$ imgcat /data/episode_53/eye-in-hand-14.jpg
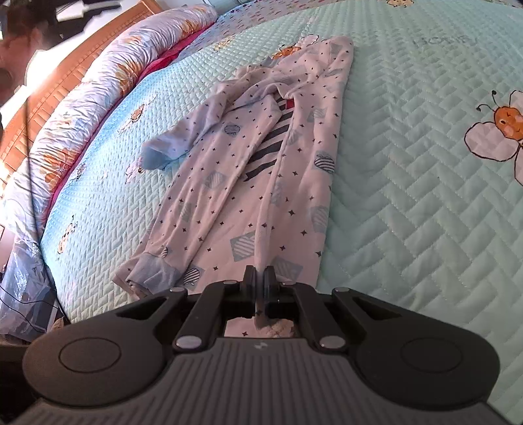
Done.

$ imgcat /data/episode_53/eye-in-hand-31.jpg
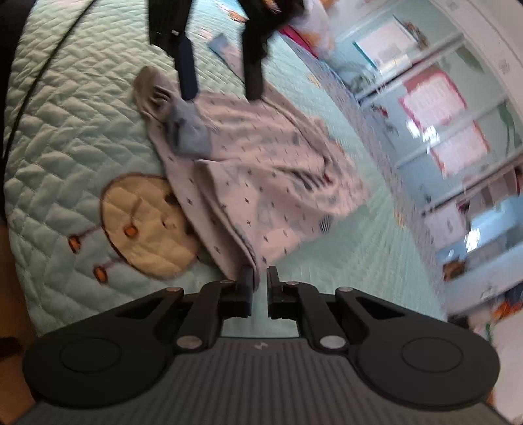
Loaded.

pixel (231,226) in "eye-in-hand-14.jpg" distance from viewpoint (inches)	9.0
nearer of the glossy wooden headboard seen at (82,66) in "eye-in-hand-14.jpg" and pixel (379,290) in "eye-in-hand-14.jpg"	pixel (379,290) in "eye-in-hand-14.jpg"
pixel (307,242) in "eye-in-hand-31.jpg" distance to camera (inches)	11.0
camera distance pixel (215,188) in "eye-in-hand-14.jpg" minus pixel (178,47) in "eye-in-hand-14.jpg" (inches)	-33.1
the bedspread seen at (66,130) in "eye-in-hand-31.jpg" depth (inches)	4.9
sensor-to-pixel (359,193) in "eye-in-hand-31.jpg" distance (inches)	19.0
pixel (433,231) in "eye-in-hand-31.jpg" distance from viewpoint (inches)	80.7
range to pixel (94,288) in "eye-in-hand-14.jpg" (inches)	12.1
